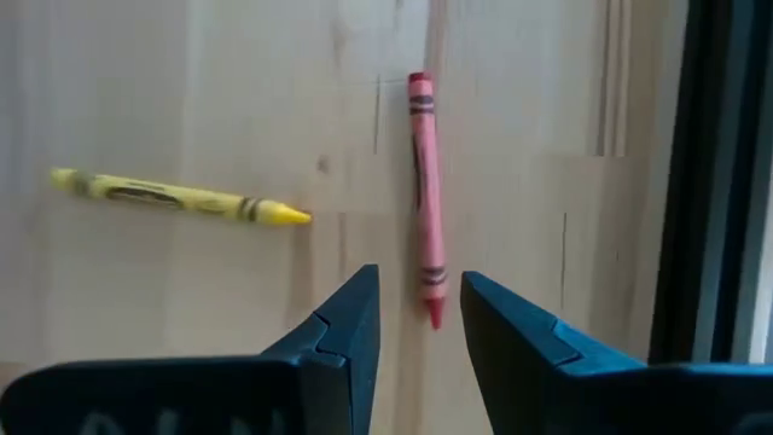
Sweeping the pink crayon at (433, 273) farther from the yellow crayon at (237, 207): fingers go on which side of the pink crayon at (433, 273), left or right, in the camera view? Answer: left
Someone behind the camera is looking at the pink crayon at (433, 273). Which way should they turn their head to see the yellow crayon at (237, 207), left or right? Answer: left
